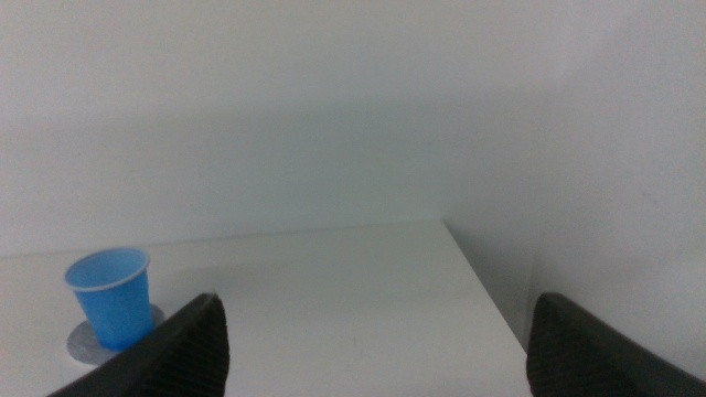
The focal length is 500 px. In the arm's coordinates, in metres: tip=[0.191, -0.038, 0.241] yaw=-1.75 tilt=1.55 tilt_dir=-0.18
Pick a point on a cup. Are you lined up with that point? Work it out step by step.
Cup: pixel (110, 297)
Spot straight below the gripper: below the picture
Gap right in the picture ≈ -0.219 m
Gap up in the picture ≈ 0.264 m
Picture right, in the arm's axes = (cos(yaw), sin(yaw)) = (cos(-1.75), sin(-1.75)) = (-0.178, -0.984)
Picture up, in the arm's axes = (-sin(yaw), cos(yaw)) = (0.984, -0.178)
Move = gap right × picture right + gap up × picture up = -0.219 × (-0.178, -0.984) + 0.264 × (0.984, -0.178) = (0.299, 0.169) m
Target = tip + move = (0.191, -0.038) + (0.299, 0.169) = (0.490, 0.131) m
Length of the move = √(0.299² + 0.169²) = 0.343 m
Lined up (within 0.02 m)? 0.343 ≥ 0.02, so no
